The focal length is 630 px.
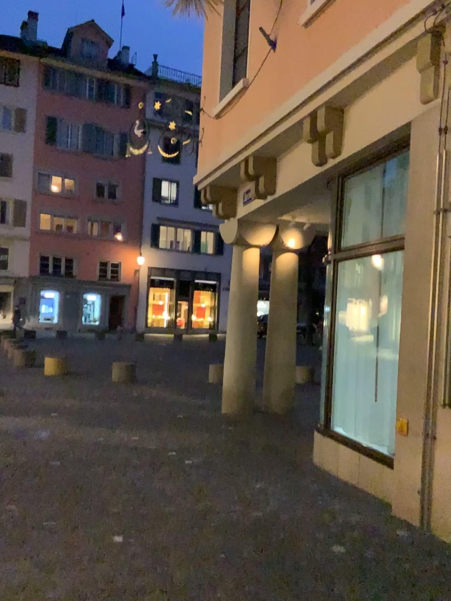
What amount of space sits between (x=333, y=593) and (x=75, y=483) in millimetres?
2562

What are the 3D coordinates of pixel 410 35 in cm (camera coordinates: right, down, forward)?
(128, -183, 437)

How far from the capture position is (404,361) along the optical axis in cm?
429

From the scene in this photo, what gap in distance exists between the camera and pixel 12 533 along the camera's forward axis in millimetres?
3832

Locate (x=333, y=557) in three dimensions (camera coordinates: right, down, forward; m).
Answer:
(0.61, 1.45, 3.51)

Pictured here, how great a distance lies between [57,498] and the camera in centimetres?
457

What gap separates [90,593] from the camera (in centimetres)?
302

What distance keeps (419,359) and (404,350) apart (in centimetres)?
13

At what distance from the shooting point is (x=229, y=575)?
128 inches

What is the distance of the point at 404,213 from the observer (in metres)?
4.51

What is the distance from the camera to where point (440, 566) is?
134 inches

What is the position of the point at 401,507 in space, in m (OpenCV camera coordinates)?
(1.20, 1.41, 4.25)

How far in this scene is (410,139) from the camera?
445 centimetres

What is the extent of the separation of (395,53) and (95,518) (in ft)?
12.7

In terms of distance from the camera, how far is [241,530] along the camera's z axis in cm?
396
